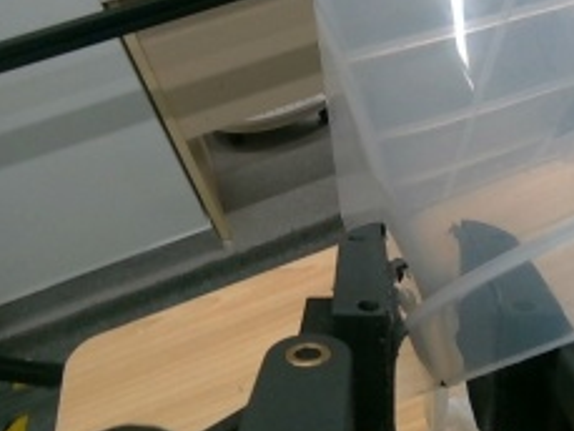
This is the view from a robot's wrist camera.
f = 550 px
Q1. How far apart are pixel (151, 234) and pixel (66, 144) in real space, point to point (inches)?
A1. 12 inches.

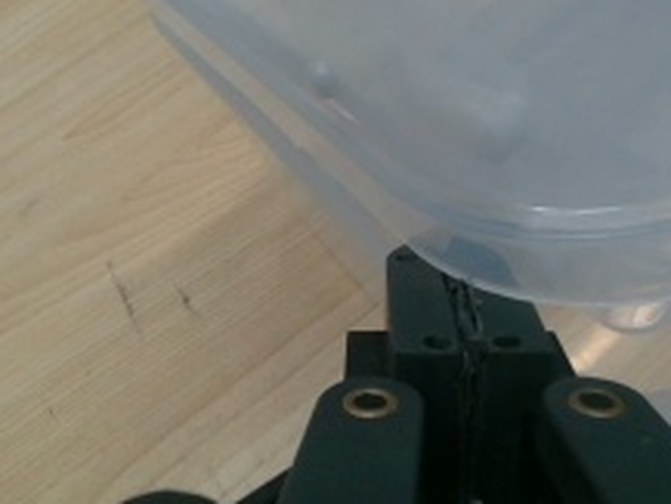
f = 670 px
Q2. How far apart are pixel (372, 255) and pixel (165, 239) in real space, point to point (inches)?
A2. 3 inches.

